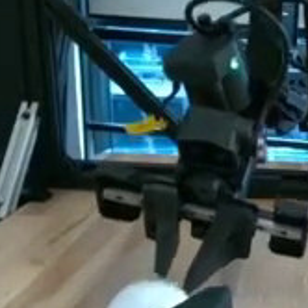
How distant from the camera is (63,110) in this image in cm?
82.2

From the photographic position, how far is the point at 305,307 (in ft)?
1.576

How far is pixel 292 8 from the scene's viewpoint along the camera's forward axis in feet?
1.930

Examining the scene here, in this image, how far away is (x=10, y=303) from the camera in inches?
20.63

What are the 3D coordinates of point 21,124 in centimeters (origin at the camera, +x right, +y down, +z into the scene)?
(-14.6, -3.2, 78.9)

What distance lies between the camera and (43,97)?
0.797 meters

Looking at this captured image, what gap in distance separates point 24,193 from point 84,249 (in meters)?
0.185

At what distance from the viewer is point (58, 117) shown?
2.655 feet

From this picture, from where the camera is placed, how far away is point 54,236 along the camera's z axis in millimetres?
664

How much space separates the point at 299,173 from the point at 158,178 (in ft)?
1.028

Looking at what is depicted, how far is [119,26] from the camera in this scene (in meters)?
3.239

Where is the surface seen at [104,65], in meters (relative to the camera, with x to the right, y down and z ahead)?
(-0.051, -0.103, 0.768)

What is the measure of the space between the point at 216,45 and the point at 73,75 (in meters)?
0.343

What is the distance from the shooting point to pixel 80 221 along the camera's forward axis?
69.7 cm

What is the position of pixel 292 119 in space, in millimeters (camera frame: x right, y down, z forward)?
(133, -35, 579)
